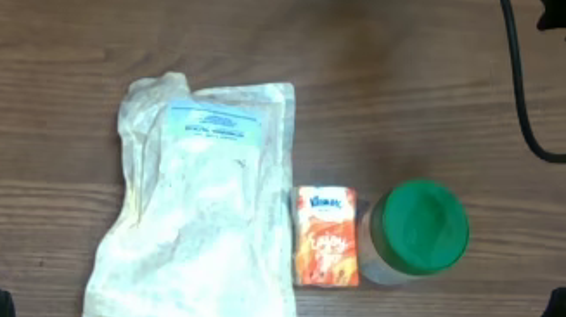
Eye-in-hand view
1. Turned a quarter turn counterclockwise, would the pale pouch sit above the bottle at (412, 229) in the picture?
A: yes
B: no
B
2. Which is horizontally closer to the right edge of the image, the pale pouch or the bottle at (412, 229)?
A: the bottle
B: the pale pouch
A
3. If the photo were read like a map with north at the top, which of the pale pouch or the bottle at (412, 229) would be further south?
A: the bottle
B: the pale pouch
B
4. To crop the bottle at (412, 229) out of the photo while keeping the pale pouch, which edge should you trim from: top or bottom?
A: top
B: bottom
A
